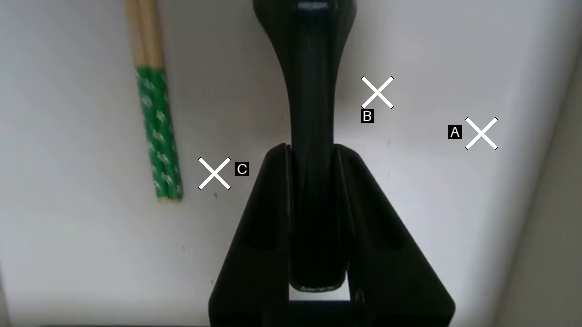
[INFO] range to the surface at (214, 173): 8.2in.
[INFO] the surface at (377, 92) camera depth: 7.6in.
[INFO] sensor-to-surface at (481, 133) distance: 8.1in.
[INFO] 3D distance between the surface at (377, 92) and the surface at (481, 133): 3.1in.
